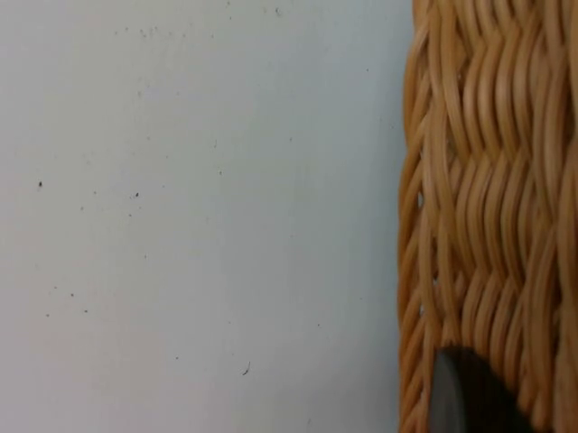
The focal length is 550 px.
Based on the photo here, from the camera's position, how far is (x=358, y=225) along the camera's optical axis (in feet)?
0.865

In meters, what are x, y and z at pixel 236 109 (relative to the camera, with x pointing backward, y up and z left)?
(-0.219, 0.046, 0.022)

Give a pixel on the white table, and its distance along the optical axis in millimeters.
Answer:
(200, 217), 214 millimeters

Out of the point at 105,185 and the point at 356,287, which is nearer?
the point at 105,185

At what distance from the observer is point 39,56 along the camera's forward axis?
17.6 cm

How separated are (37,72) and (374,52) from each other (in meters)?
0.147

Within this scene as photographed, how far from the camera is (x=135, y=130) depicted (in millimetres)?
196

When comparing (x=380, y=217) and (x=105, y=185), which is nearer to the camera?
(x=105, y=185)

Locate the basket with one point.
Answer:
(488, 180)

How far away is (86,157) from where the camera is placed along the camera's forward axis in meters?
0.187

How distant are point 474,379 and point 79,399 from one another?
147 millimetres

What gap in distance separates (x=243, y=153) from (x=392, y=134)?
0.085 meters

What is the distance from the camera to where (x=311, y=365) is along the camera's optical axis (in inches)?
10.06

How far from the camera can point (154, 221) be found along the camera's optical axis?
0.204 meters

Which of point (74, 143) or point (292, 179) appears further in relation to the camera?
point (292, 179)

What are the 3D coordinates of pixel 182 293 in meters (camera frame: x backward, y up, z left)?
(-0.214, -0.026, 0.042)

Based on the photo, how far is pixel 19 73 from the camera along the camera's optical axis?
17.3cm

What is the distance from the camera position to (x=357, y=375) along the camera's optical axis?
10.78 inches

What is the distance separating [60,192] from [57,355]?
55 millimetres
